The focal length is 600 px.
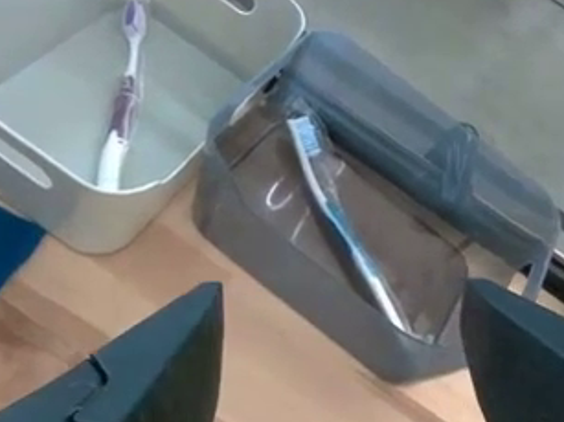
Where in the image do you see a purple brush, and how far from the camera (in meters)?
(127,90), 0.388 meters

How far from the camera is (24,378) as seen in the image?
291mm

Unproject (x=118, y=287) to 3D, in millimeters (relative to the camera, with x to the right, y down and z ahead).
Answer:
(-89, 42, 330)

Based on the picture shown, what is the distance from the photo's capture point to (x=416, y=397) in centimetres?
35.7

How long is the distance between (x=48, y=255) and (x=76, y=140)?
0.255 ft

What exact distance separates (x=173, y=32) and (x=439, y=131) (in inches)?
7.95

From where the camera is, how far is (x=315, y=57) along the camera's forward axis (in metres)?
0.374

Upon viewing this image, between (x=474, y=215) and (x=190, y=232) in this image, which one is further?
(x=474, y=215)

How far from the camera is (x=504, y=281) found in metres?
0.418

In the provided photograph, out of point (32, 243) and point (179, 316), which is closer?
point (179, 316)

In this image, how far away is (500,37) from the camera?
2283 mm

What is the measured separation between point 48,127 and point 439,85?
181.3cm

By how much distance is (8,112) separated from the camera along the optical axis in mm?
359

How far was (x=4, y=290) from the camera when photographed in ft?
1.013

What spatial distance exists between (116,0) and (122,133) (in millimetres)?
114

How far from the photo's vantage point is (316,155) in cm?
40.4

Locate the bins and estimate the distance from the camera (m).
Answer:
[331, 299], 0.325 m

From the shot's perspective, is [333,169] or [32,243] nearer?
[32,243]

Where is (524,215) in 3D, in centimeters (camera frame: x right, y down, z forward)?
(15.8, 0.3, 38.4)
